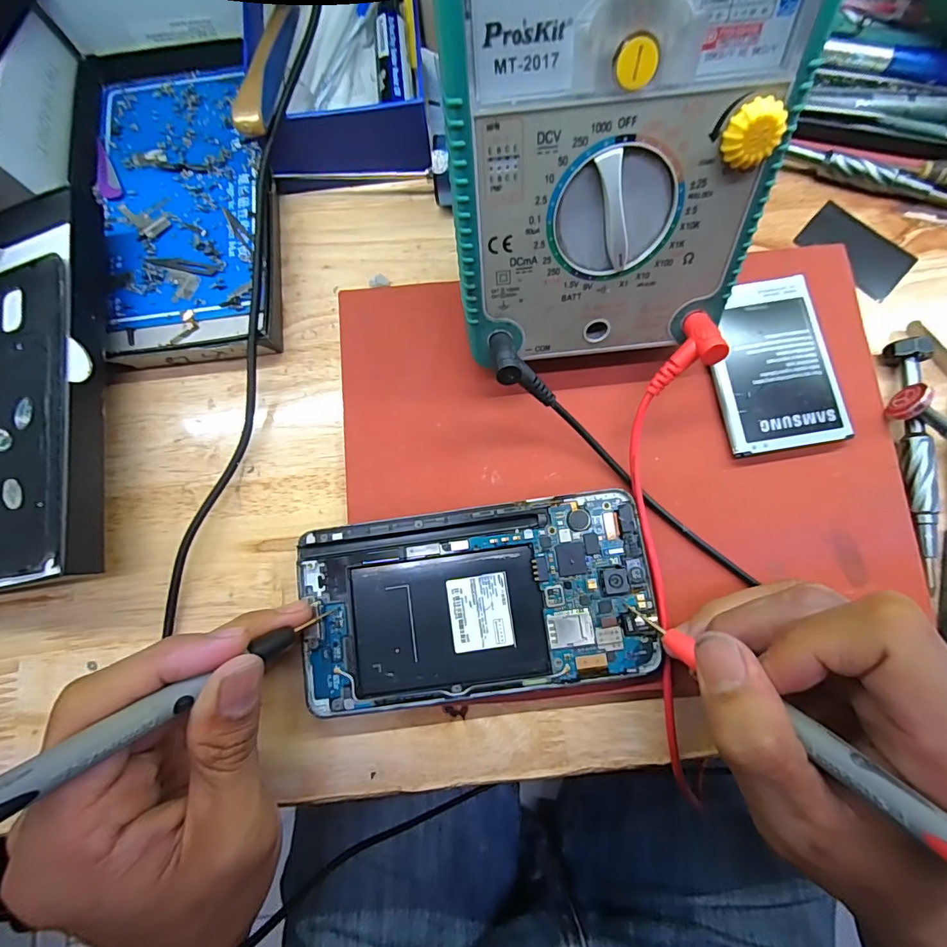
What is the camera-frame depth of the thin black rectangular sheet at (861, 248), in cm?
23.3
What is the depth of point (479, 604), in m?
0.197
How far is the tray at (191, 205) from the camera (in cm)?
23.5
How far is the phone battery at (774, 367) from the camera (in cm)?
21.3
